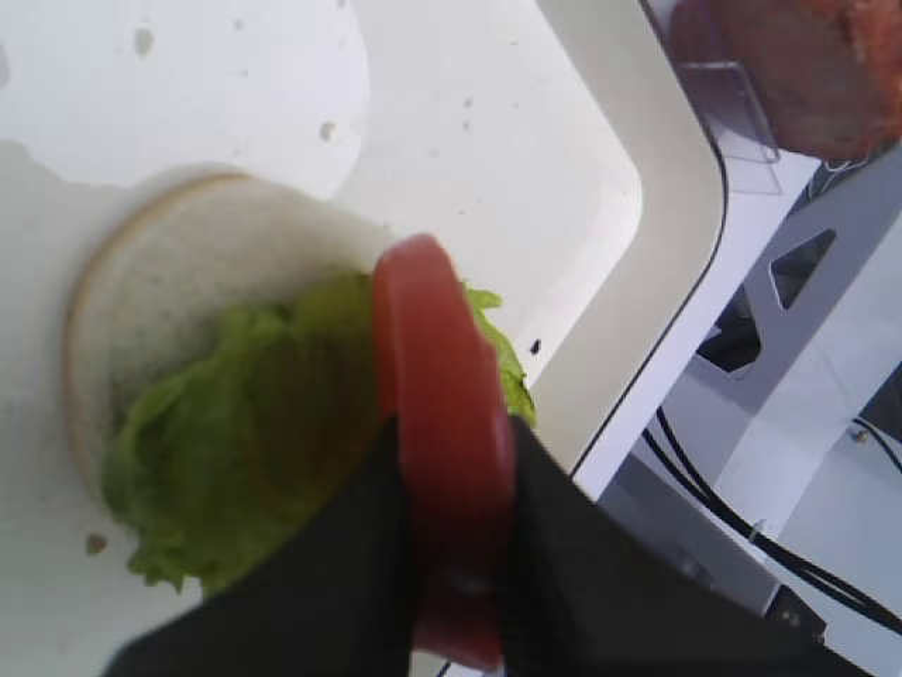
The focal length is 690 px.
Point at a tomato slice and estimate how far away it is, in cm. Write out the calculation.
Position in the image: (437, 366)
Edges: (400, 460), (512, 443)
Size in the image = √((512 - 400)² + (460 - 443)²) = 113 px
Physical size ≈ 1.5 cm
Depth = focal length × physical size / size in the image = 690 × 1.5 / 113 = 9.2 cm
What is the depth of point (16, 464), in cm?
13.6
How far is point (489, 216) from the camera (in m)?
0.189
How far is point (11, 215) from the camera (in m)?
0.124
